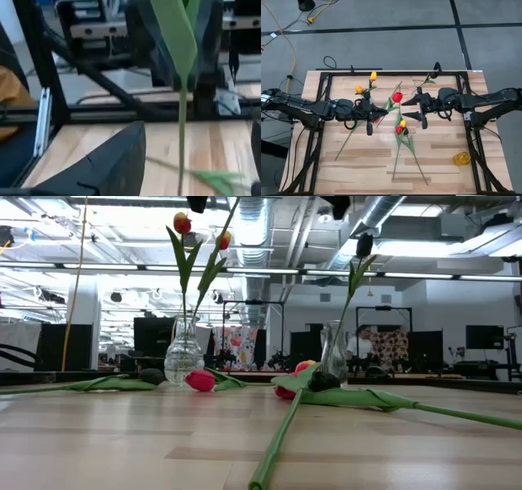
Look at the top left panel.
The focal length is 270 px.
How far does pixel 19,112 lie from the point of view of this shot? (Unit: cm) 80.7 cm
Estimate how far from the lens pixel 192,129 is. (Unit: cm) 62.6 cm
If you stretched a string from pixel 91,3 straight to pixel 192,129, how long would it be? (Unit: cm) 46.2 cm
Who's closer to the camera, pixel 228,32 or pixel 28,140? pixel 228,32
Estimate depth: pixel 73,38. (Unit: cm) 24.1 cm
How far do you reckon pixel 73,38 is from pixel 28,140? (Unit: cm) 106.5 cm
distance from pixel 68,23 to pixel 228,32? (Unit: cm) 13.9 cm
